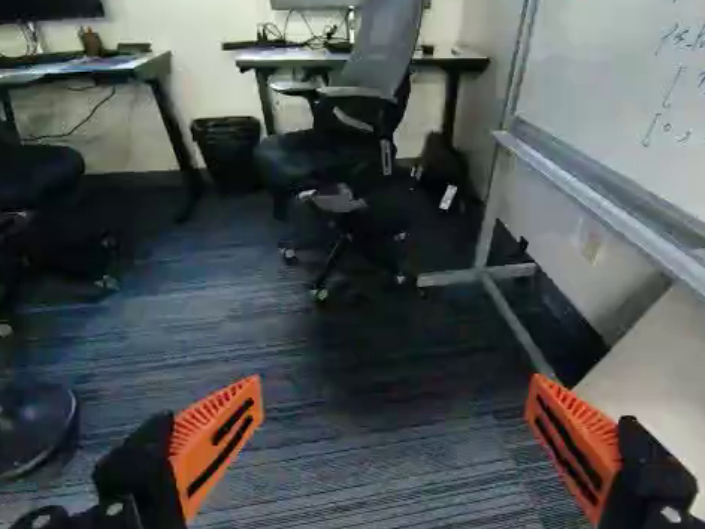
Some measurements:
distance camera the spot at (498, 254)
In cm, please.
~168.5 cm
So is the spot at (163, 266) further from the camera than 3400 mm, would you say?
no
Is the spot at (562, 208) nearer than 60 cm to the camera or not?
no
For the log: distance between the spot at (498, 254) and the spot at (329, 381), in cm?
~103.2 cm
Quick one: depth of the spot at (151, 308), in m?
~1.533 m
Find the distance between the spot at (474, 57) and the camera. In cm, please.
~184.9 cm
